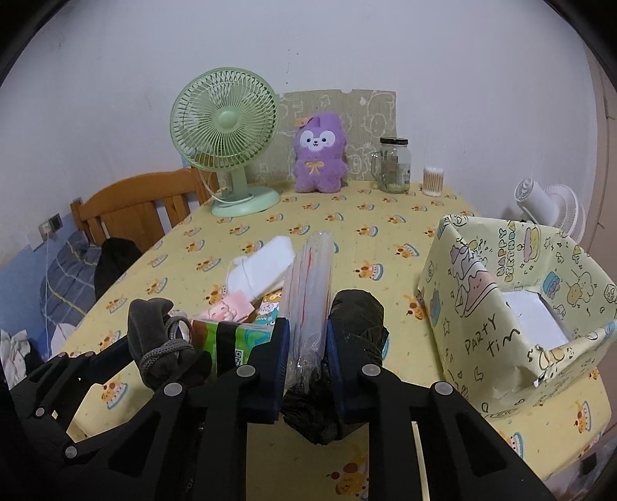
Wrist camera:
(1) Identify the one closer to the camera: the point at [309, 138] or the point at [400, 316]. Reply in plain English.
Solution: Weighing the point at [309, 138] against the point at [400, 316] for camera distance, the nearer is the point at [400, 316].
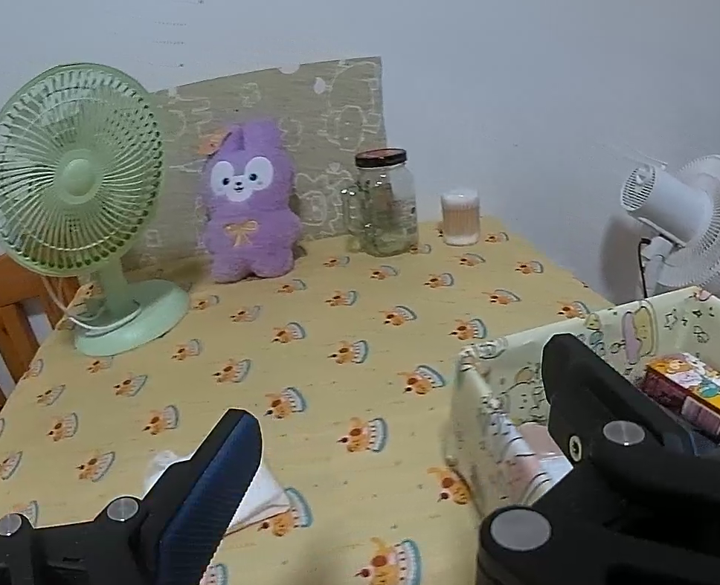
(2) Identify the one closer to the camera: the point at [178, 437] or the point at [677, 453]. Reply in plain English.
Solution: Weighing the point at [178, 437] against the point at [677, 453] for camera distance, the nearer is the point at [677, 453].
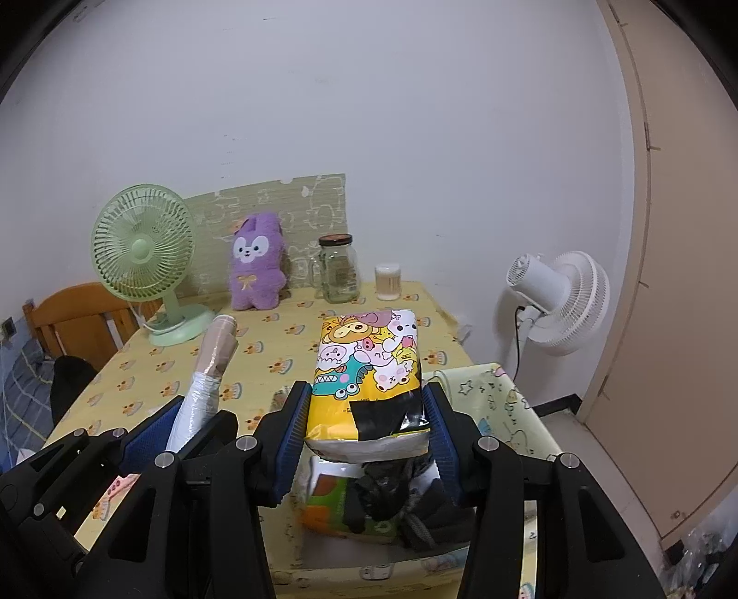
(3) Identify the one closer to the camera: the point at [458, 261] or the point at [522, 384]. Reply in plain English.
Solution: Weighing the point at [458, 261] against the point at [522, 384] for camera distance, the nearer is the point at [458, 261].
